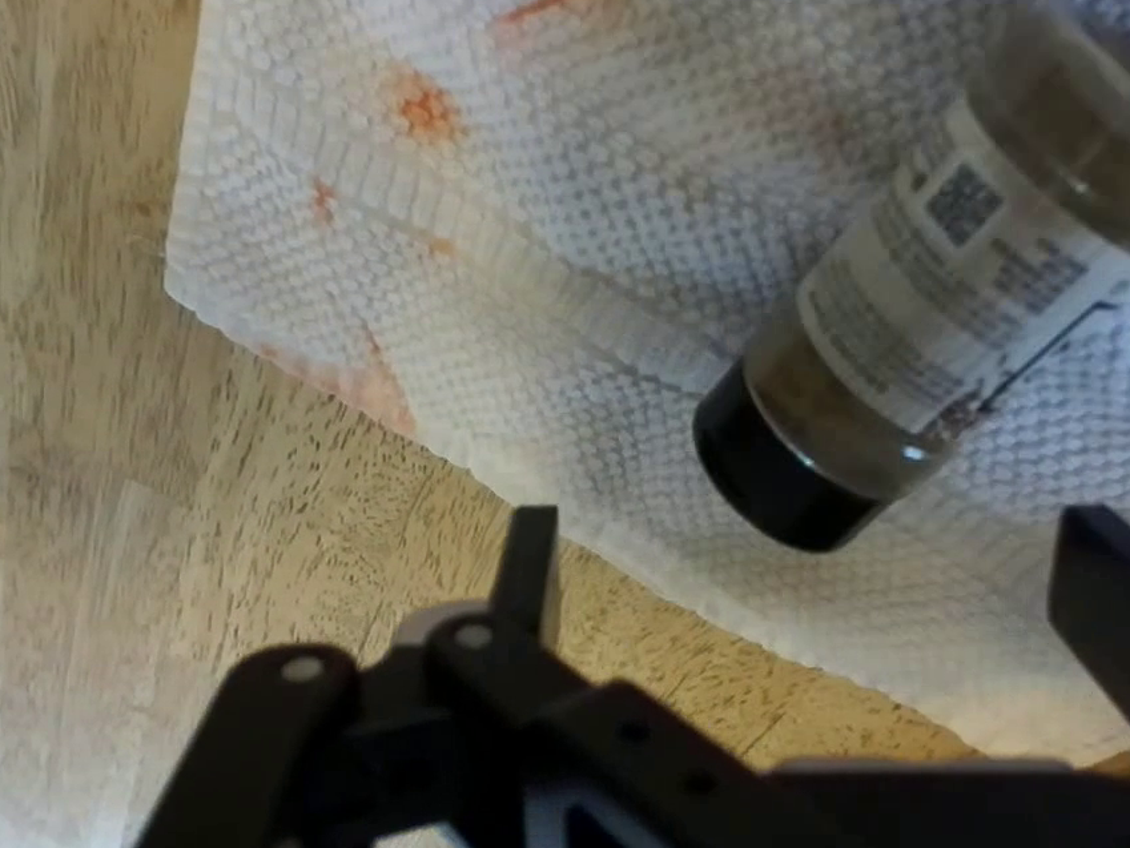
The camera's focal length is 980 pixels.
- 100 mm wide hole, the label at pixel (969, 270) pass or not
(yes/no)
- Yes
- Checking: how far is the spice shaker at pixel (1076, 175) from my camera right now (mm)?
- Around 149 mm
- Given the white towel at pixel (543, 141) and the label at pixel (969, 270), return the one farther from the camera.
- The white towel
